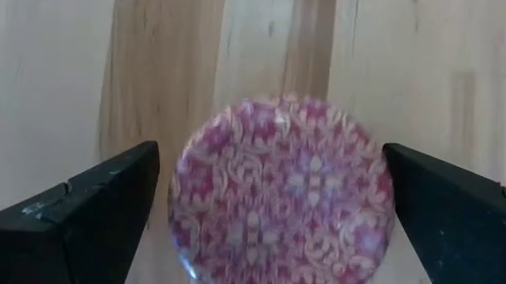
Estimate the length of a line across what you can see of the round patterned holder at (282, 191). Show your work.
Physical span ~ 6.1 cm
Opposite edges: (169, 192), (392, 192)
Span in the image = 392 - 169 = 223 px
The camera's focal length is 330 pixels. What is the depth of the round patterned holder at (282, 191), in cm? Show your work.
Depth = focal length * physical span / span in the image = 330 * 6.1 / 223 = 9.0 cm
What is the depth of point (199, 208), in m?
0.090
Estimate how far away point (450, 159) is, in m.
0.130
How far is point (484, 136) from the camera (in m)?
0.130
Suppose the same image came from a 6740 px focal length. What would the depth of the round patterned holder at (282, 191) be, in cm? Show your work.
Depth = focal length * physical span / span in the image = 6740 * 6.1 / 223 = 184.4 cm
